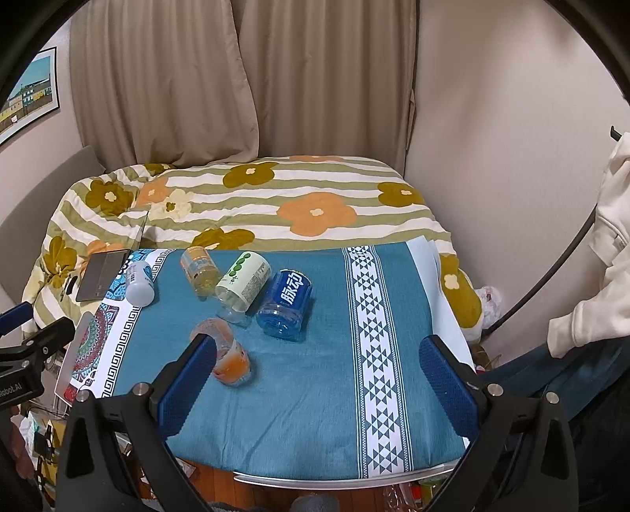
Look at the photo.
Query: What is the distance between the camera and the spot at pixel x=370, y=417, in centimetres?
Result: Somewhere near 26.8 centimetres.
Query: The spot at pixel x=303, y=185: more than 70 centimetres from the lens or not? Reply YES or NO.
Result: YES
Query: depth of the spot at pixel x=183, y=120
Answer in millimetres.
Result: 1073 millimetres from the camera.
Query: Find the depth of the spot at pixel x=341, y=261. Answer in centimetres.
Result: 46.5 centimetres, roughly.
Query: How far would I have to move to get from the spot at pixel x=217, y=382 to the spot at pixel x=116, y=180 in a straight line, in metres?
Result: Close to 1.450 metres.
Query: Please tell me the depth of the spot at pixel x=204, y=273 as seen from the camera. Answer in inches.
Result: The camera is 14.5 inches from the spot at pixel x=204, y=273.
